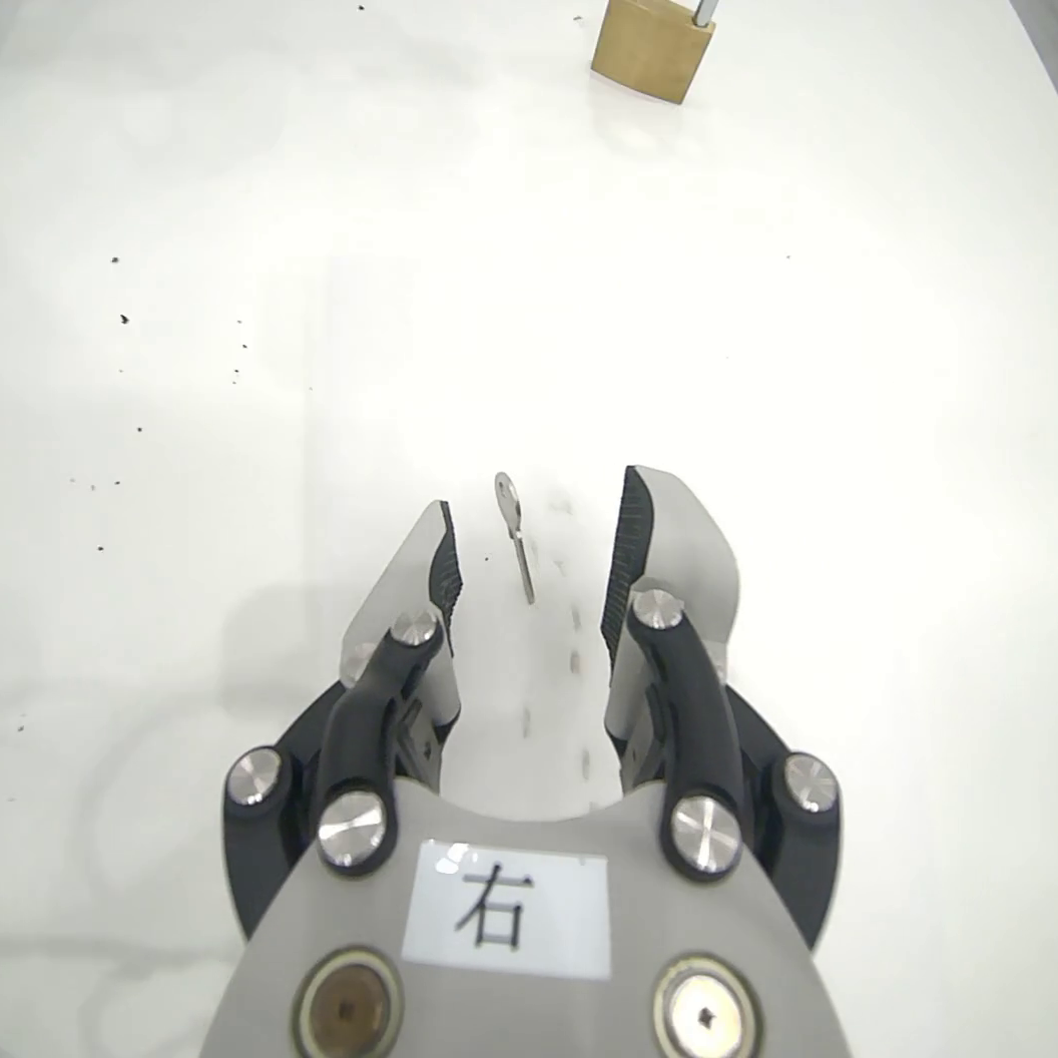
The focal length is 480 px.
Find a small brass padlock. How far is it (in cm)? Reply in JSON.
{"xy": [651, 48], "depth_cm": 18.8}
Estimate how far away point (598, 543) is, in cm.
15.5
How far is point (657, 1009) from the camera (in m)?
0.043
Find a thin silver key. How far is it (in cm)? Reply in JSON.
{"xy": [513, 535], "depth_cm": 15.3}
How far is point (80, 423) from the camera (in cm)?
15.0
